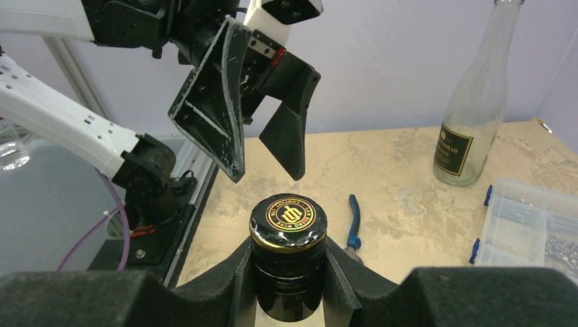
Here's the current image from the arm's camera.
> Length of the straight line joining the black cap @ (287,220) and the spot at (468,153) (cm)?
Roughly 46.6 centimetres in a straight line.
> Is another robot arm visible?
Yes, at the left.
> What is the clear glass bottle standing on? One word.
Table
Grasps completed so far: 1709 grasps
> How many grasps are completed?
1709 grasps have been completed so far.
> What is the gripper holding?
It is holding a shiny black object with a gold emblem on top, which looks like the top of a bottle.
